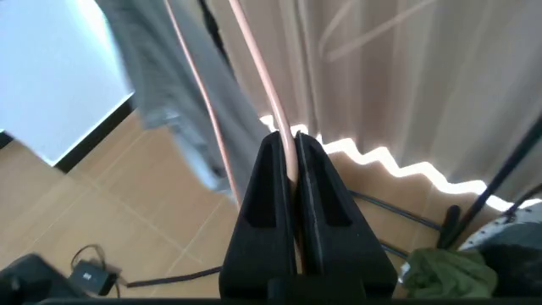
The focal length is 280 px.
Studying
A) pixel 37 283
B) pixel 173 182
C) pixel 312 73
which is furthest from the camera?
pixel 173 182

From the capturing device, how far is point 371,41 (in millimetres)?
774

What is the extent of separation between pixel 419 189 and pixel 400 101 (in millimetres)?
383

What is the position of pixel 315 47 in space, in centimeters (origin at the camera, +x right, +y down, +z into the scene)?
(14.3, -33.1, 87.4)

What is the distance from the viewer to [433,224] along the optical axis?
3.256ft

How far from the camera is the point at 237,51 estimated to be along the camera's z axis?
42.26 inches

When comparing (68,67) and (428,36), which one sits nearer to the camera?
(428,36)

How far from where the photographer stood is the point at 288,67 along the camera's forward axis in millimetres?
1021

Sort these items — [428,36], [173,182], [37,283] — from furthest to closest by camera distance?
[173,182]
[428,36]
[37,283]

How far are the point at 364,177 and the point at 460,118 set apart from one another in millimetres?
418

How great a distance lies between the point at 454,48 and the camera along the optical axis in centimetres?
70.3

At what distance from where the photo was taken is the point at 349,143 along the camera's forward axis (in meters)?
1.229

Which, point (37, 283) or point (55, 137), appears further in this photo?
point (55, 137)

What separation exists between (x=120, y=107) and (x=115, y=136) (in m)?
0.269

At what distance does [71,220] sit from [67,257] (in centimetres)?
20.0

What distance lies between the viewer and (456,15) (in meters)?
0.645

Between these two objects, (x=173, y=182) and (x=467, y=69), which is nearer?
(x=467, y=69)

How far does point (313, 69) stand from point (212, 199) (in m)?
0.735

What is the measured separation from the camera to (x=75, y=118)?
1774 millimetres

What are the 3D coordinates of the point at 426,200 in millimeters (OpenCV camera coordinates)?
(591, 181, 1048)

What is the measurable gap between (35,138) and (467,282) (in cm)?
212.1

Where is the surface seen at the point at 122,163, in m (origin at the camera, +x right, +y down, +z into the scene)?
(-0.837, 0.065, 1.574)

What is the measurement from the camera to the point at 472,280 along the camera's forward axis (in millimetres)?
536
